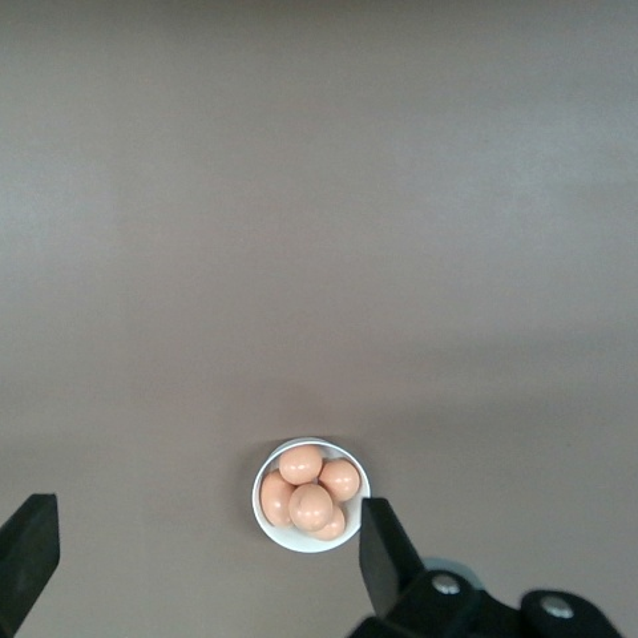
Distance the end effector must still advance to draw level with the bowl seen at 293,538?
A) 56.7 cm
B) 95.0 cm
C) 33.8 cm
C) 33.8 cm
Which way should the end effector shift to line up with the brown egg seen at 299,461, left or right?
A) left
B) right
B) right
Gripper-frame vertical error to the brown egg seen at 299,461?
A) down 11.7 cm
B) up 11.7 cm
A) down 11.7 cm
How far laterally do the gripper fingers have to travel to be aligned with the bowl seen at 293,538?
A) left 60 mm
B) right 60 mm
B) right 60 mm
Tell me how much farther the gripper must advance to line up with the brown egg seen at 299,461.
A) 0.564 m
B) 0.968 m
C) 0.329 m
C) 0.329 m
